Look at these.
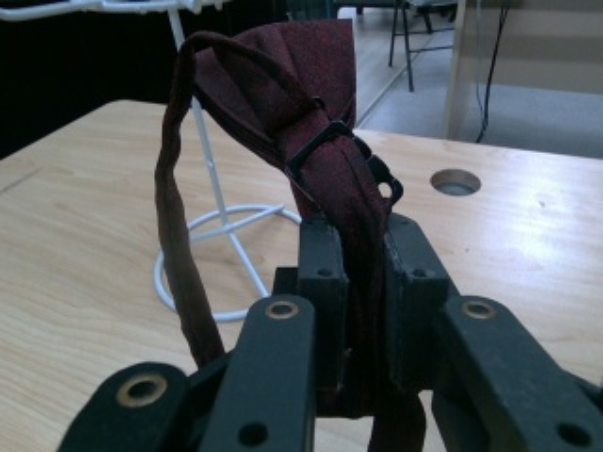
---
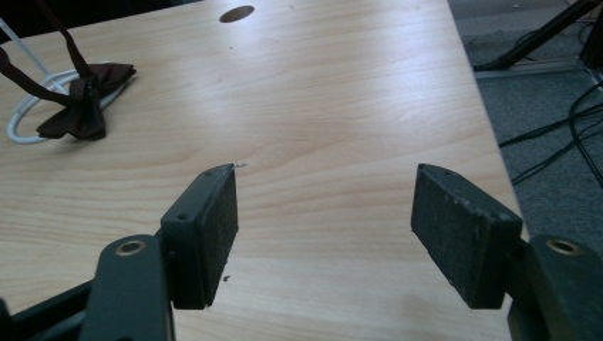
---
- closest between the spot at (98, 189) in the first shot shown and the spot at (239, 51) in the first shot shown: spot at (239, 51) in the first shot shown
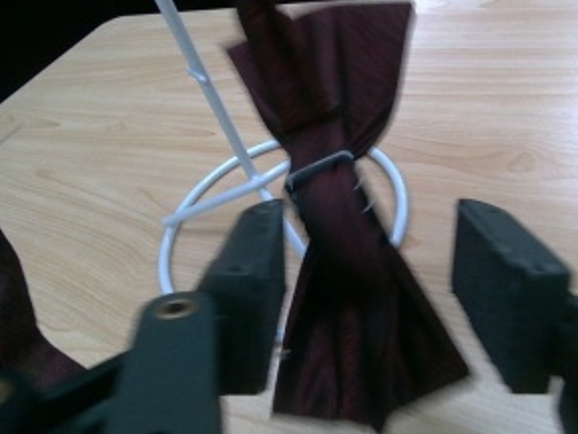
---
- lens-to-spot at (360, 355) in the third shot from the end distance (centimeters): 8.9
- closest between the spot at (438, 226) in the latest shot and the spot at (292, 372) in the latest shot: spot at (292, 372) in the latest shot
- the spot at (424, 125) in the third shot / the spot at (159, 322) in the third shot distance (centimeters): 21.6
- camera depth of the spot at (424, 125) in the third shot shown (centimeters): 24.7
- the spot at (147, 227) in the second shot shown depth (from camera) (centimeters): 19.7
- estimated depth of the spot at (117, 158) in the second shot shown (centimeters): 25.5
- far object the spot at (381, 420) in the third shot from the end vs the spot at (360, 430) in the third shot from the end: spot at (360, 430) in the third shot from the end
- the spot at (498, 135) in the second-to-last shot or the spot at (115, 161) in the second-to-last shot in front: spot at (115, 161) in the second-to-last shot
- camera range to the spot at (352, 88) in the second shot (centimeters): 24.2
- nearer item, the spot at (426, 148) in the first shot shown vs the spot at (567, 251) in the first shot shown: spot at (567, 251) in the first shot shown
